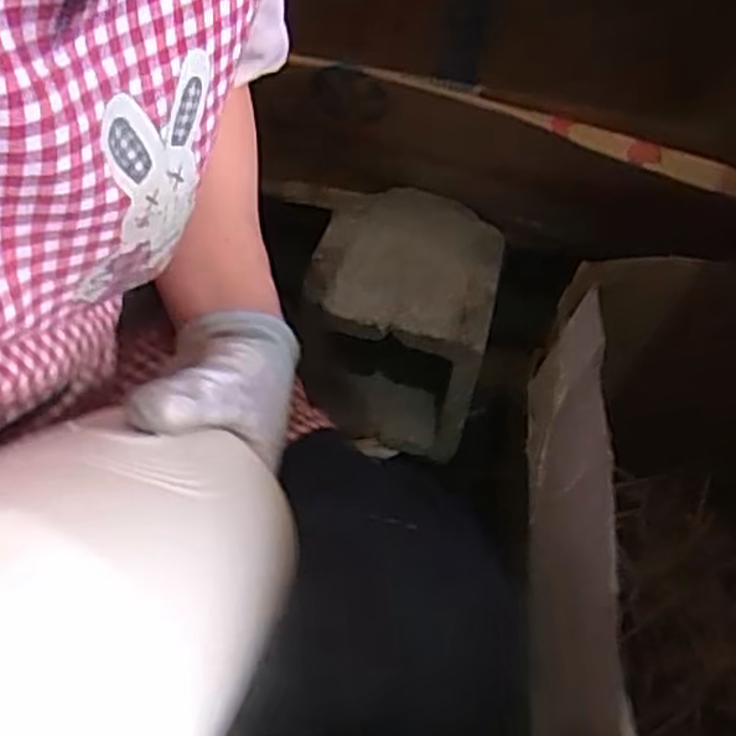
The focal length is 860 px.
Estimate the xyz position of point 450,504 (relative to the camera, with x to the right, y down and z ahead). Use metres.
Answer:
(0.093, 0.154, 0.965)

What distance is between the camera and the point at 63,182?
0.827ft

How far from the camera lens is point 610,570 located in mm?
529

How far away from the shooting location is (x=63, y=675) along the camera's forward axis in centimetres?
21.7

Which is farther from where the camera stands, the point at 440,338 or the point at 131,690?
the point at 440,338

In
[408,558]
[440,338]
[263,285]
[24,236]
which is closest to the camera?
[24,236]

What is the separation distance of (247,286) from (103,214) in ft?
0.613

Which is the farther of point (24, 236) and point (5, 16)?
point (24, 236)

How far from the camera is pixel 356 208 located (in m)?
0.915

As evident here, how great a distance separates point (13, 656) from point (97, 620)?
2.7 centimetres

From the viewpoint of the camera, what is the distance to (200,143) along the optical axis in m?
0.306

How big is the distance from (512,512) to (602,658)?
16.75 inches

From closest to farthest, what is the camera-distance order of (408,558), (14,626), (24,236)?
1. (14,626)
2. (24,236)
3. (408,558)

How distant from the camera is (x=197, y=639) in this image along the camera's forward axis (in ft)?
0.866

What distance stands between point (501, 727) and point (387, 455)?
12.49 inches

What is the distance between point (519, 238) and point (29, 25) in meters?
0.765

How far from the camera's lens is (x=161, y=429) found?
1.092 feet

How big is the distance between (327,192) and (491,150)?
0.608ft

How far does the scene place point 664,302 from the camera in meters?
0.721

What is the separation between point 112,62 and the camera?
25.6 cm

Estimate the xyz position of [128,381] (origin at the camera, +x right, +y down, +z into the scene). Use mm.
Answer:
(-129, 7, 462)

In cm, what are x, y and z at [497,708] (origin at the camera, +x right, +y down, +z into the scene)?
(13.0, 34.0, 85.7)

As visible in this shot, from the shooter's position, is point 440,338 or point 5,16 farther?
point 440,338
